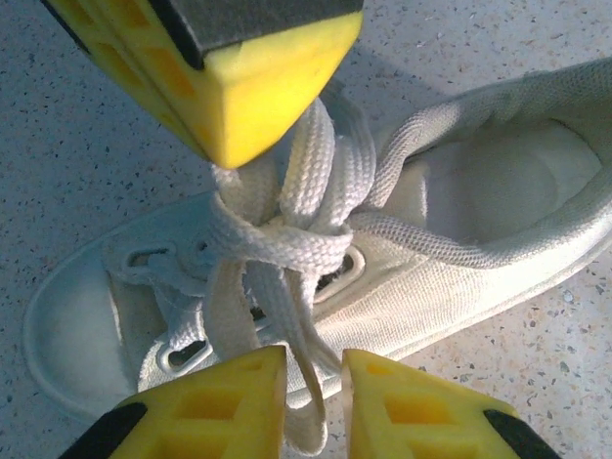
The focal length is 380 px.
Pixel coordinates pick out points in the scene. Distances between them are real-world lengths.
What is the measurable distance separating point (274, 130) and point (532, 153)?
12.0 centimetres

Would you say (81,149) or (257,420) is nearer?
(257,420)

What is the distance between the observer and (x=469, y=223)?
0.502 ft

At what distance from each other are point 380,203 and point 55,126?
0.721ft

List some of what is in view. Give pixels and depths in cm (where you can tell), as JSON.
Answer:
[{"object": "laces", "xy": [289, 240]}, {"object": "sneaker", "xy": [484, 259], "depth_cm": 9.7}]

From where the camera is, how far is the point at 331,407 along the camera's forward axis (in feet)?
0.552

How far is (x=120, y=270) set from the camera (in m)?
0.140

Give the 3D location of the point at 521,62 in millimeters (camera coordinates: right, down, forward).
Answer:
(113, -87, 196)

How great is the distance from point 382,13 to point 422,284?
0.181m

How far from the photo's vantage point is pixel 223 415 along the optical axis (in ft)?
0.237

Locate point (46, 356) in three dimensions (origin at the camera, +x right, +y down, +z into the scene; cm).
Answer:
(-9.6, 4.7, 13.9)

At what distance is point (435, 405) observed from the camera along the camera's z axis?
6.8 cm

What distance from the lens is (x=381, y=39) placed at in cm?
21.1

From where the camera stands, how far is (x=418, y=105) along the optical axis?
0.651 ft

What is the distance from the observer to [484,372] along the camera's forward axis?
16.3 centimetres

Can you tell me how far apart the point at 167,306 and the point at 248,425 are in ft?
0.279

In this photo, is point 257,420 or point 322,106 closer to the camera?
point 257,420

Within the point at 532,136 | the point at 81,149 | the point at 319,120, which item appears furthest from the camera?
the point at 81,149
